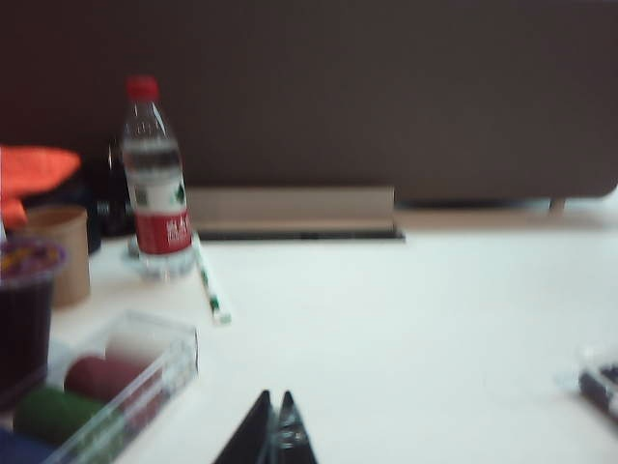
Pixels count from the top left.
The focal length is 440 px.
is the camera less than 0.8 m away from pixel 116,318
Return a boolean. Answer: true
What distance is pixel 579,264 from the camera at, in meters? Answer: Pixel 579,264 sits about 0.601 m away.
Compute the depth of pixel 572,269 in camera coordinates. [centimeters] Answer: 58.8 cm or so.
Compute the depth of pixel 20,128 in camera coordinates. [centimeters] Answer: About 68.6 cm.
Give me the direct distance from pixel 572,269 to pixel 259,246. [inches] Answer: Roughly 16.9 in.
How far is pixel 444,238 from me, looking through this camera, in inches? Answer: It's about 26.9 in away.
